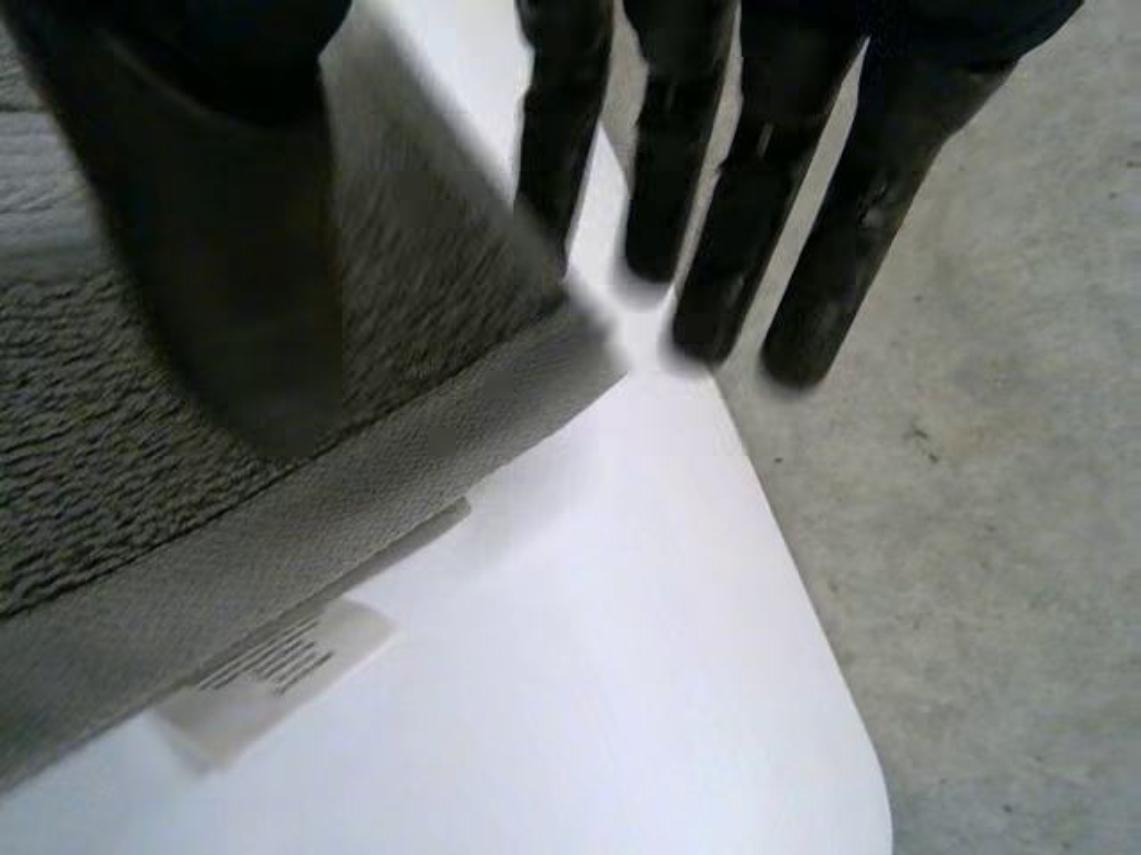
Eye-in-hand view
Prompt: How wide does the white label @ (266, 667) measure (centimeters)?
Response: roughly 1.6 cm

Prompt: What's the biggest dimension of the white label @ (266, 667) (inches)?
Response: Roughly 2.2 in at its longest.

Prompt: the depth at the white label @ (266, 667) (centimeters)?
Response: I'd say 15.1 cm.

